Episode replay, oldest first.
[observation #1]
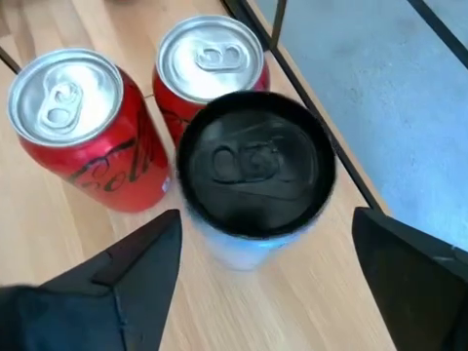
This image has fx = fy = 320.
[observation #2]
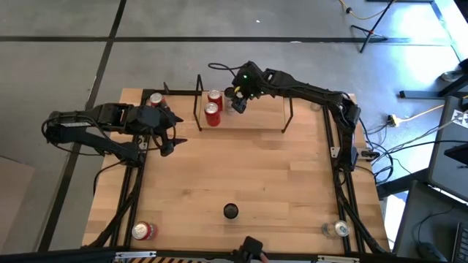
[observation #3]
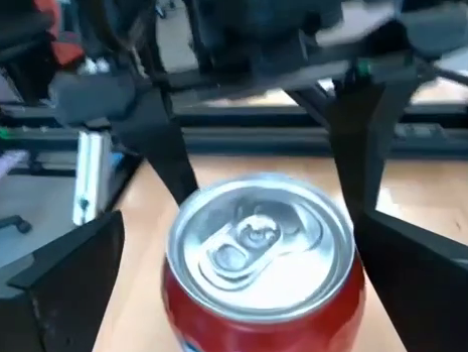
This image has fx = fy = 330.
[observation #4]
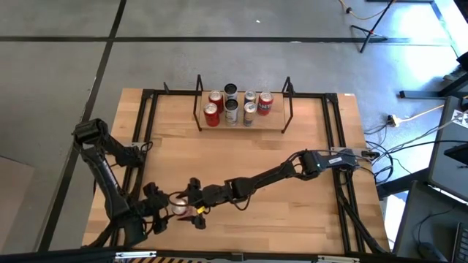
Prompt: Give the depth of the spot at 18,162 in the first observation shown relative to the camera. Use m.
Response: 0.31 m

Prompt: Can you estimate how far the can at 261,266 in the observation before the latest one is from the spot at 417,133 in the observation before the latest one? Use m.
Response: 0.27 m

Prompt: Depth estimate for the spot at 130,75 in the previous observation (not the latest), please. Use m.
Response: 0.12 m

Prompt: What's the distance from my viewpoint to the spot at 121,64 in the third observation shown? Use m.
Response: 0.12 m

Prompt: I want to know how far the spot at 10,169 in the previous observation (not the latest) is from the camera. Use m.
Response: 1.80 m

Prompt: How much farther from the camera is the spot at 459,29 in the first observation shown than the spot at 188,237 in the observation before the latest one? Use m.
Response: 1.28 m

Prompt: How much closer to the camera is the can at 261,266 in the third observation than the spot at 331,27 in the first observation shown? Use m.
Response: 1.27 m

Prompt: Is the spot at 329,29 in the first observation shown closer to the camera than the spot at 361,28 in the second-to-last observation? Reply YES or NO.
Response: NO

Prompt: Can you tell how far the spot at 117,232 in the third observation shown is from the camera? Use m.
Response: 0.10 m

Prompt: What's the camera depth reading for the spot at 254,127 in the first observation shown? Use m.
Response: 0.11 m

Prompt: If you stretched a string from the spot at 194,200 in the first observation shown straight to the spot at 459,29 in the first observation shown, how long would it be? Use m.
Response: 1.77 m

